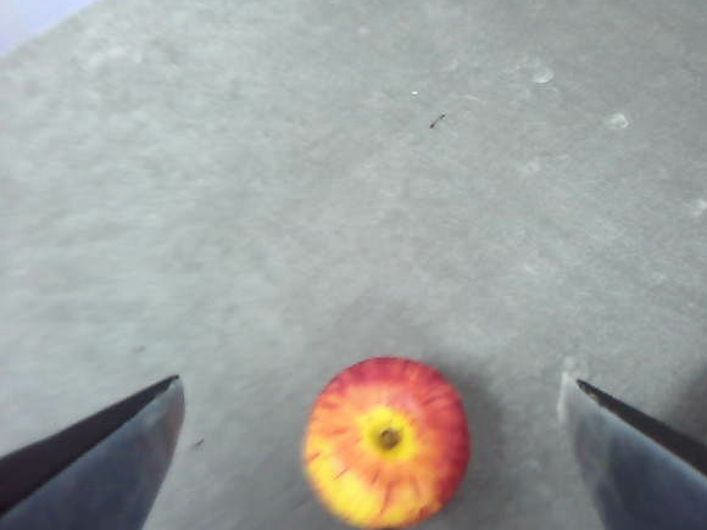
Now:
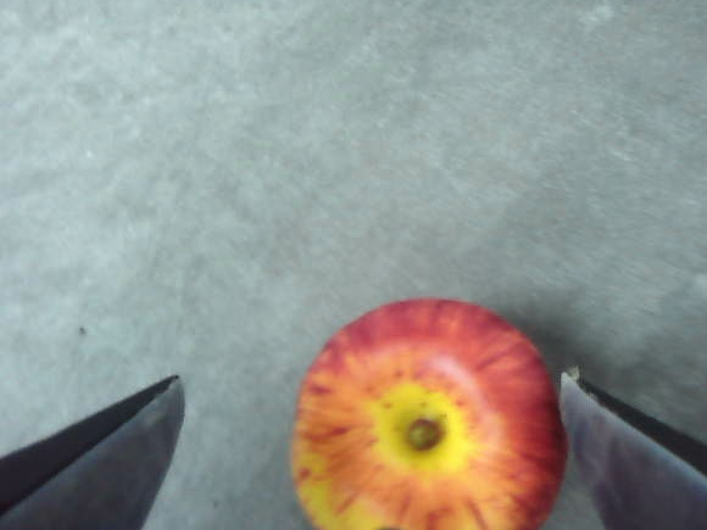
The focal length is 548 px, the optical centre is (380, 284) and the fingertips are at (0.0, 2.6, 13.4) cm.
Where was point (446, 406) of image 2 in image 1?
[404, 423]
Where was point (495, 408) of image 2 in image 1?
[431, 427]
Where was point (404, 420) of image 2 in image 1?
[378, 429]
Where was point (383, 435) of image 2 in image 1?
[366, 436]
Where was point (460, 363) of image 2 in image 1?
[414, 399]
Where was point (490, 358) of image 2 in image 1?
[432, 398]
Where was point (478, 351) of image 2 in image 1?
[425, 393]
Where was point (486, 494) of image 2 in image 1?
[421, 475]
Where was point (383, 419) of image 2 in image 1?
[367, 427]
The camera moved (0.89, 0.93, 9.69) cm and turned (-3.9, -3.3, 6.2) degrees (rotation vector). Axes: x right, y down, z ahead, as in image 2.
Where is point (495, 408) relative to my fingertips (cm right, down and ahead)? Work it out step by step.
Match in image 1: (431, 427)
Lens distortion: small, but the parallax is too slight for a reliable depth
Depth ~ 12.4 cm
Right of the camera = (x - centre x) * depth / focal length = (495 - 380) * 12.4 / 548 = 2.6 cm
Down from the camera = (y - centre y) * depth / focal length = (408 - 284) * 12.4 / 548 = 2.8 cm
Offset = (right, down, depth) - fingertips = (2.6, 2.8, 12.4) - (0.0, 2.6, 13.4) = (2.6, 0.2, -1.0) cm
Between the fingers? maybe
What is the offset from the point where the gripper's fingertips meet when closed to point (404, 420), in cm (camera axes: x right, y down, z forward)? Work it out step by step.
Match in image 1: (378, 429)
Lens distortion: small, but the parallax is too slight for a reliable depth
Depth ~ 12.8 cm
Right of the camera = (x - centre x) * depth / focal length = (404 - 380) * 12.8 / 548 = 0.6 cm
Down from the camera = (y - centre y) * depth / focal length = (420 - 284) * 12.8 / 548 = 3.2 cm
Offset = (right, down, depth) - fingertips = (0.6, 3.2, 12.8) - (0.0, 2.6, 13.4) = (0.6, 0.6, -0.6) cm
Between the fingers? yes
